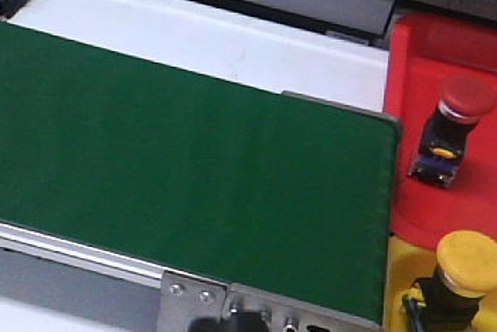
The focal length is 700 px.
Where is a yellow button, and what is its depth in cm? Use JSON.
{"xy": [473, 260], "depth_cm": 36.2}
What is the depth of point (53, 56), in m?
0.44
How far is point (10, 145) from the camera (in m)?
0.39
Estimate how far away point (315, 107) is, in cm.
43.8
